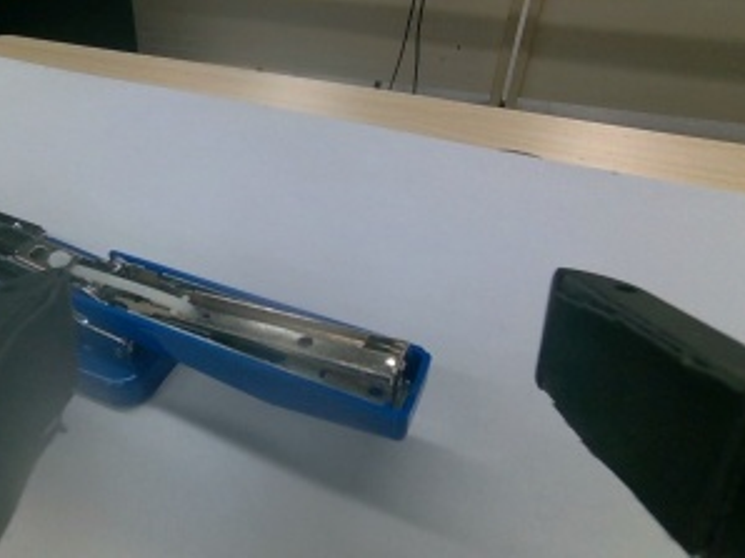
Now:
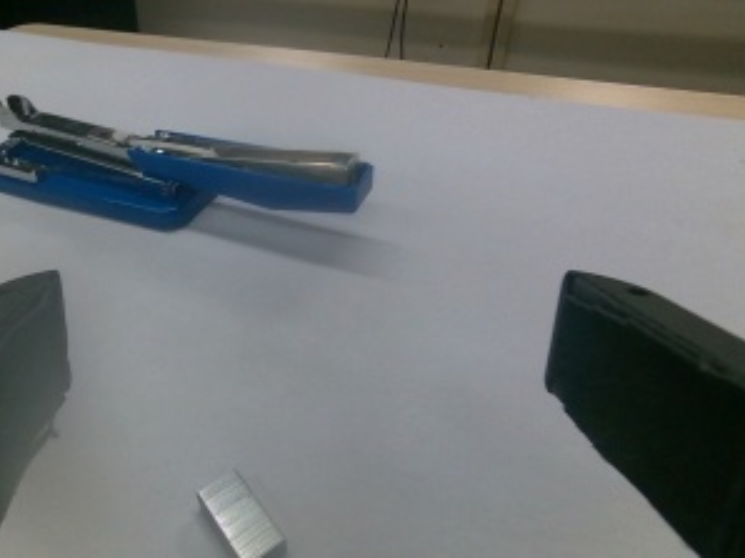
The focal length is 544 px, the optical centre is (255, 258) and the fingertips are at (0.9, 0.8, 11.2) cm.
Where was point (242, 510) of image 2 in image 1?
out of view
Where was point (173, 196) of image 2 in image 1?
[130, 358]
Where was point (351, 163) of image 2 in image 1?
[400, 360]
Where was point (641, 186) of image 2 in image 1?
out of view
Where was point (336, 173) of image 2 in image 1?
[377, 378]
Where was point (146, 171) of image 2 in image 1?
[93, 319]
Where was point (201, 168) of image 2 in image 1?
[172, 335]
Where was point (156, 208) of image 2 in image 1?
[107, 377]
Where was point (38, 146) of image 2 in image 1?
out of view
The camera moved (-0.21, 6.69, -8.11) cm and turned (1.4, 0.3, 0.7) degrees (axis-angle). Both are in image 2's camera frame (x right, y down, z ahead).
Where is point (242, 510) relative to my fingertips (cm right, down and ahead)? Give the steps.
In image 1: out of view, so can't triangulate
Depth ≈ 14.4 cm
Right of the camera = (x − centre x) × depth ÷ focal length = (242 − 255) × 14.4 ÷ 544 = -0.3 cm
Down from the camera = (y − centre y) × depth ÷ focal length = (510 − 258) × 14.4 ÷ 544 = 6.7 cm
Offset = (right, down, depth) − fingertips = (-0.3, 6.7, 14.4) − (0.9, 0.8, 11.2) = (-1.2, 5.9, 3.2) cm
Between the fingers? no
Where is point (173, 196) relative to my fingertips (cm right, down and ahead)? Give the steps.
In image 1: (130, 358)
Lens distortion: small
With the camera's turn undone = (130, 358) rotated by (-1.4, -0.3, -0.7) degrees = (128, 373)
Disparity in y = 373 − 196 = 177 px
Pixels from centre = 373 − 258 = 115 px
Depth = (focal length × move down − pixels from centre × move ahead) ÷ disparity = (544 × 6.69 − 115 × (-8.11)) ÷ 177 = (3639.36 − (-932.65)) ÷ 177 = 4572.01 ÷ 177 = 25.8 cm
Right of the camera = (x − centre x) × depth ÷ focal length = (173 − 255) × 25.8 ÷ 544 = -3.9 cm
Down from the camera = (y − centre y) × depth ÷ focal length = (196 − 258) × 25.8 ÷ 544 = -2.9 cm
Offset = (right, down, depth) − fingertips = (-3.9, -2.9, 25.8) − (0.9, 0.8, 11.2) = (-4.8, -3.7, 14.6) cm
Between the fingers? no
